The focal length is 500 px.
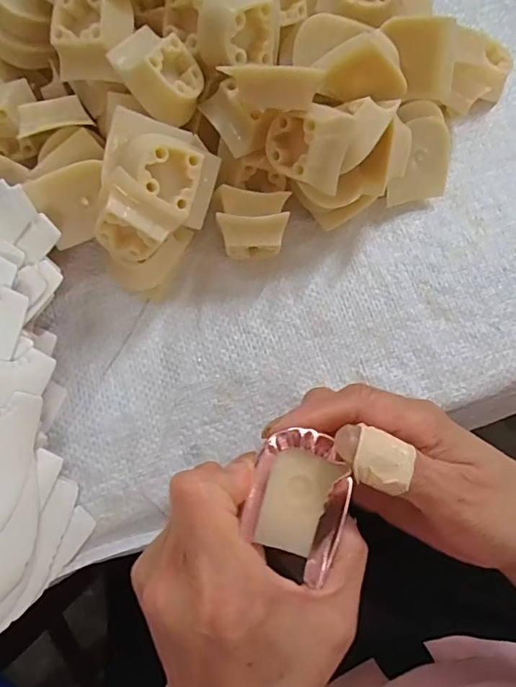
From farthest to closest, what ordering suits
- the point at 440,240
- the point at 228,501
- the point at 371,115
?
the point at 440,240, the point at 371,115, the point at 228,501

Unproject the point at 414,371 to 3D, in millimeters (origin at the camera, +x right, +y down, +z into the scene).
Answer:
(88, 16, 281)

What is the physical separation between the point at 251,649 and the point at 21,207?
0.715 feet

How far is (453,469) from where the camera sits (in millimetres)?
193

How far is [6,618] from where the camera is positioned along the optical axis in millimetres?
238

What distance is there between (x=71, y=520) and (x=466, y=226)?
282 mm

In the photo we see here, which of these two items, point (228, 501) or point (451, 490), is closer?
point (228, 501)

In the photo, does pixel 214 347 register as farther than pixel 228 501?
Yes

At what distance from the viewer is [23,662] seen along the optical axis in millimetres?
538

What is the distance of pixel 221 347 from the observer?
28.3 centimetres

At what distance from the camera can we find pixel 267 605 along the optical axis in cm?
16.5

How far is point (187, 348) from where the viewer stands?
283mm

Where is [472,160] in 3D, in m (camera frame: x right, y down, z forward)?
(0.138, -0.118, 0.320)

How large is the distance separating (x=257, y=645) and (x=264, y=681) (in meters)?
0.016

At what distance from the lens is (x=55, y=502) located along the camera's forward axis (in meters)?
0.251

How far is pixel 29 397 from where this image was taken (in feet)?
0.791

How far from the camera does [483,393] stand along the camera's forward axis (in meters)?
0.279

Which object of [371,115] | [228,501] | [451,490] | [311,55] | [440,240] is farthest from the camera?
[440,240]

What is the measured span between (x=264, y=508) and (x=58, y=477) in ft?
0.397

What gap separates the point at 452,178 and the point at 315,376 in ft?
0.518

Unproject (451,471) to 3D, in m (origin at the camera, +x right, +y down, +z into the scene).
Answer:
(0.075, 0.050, 0.192)

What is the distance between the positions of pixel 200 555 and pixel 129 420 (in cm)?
12.4

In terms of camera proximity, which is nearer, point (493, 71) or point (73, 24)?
point (73, 24)
